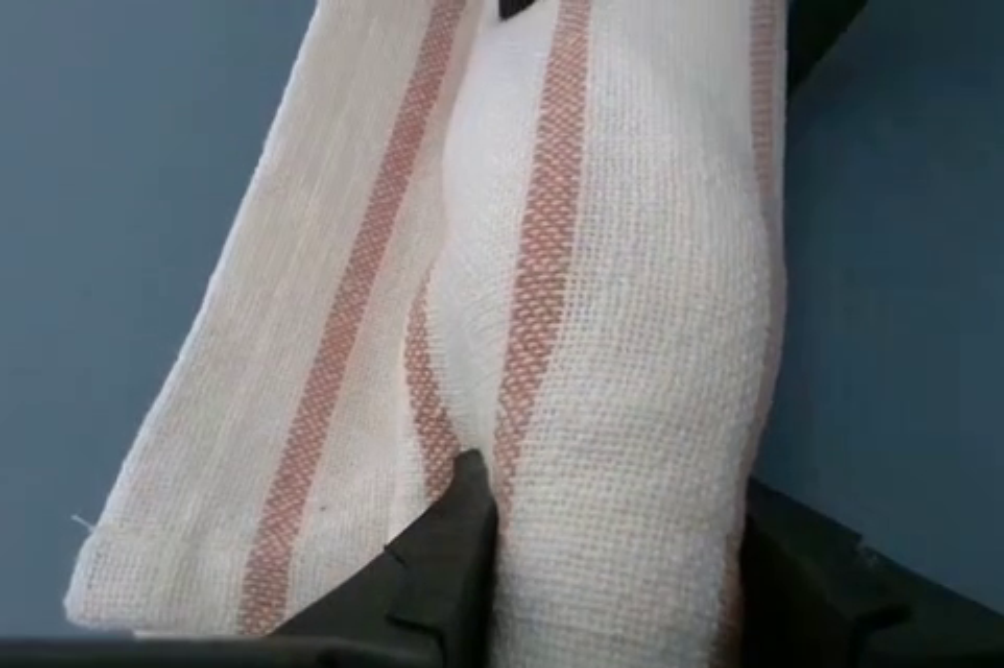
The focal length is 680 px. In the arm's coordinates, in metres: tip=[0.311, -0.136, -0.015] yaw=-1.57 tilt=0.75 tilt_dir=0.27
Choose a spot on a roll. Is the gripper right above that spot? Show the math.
Roll: at (620, 481)
Where the gripper would land: (594, 502)
Gap right in the picture ≈ 0.008 m
Gap up in the picture ≈ -0.004 m
Picture right, in the arm's axes = (cos(yaw), sin(yaw)) = (cos(-1.57), sin(-1.57)) = (0.001, -1.000)
Picture up, in the arm's axes = (-sin(yaw), cos(yaw)) = (1.000, 0.001)
Move = gap right * picture right + gap up * picture up = 0.008 * (0.001, -1.000) + (-0.004) * (1.000, 0.001) = (-0.004, -0.008) m
Goal = tip + move = (0.311, -0.136) + (-0.004, -0.008) = (0.307, -0.144) m
Distance to move = sqrt((-0.004)^2 + (-0.008)^2) = 0.009 m
Lined up (within 0.02 m)? 0.009 < 0.02, so yes
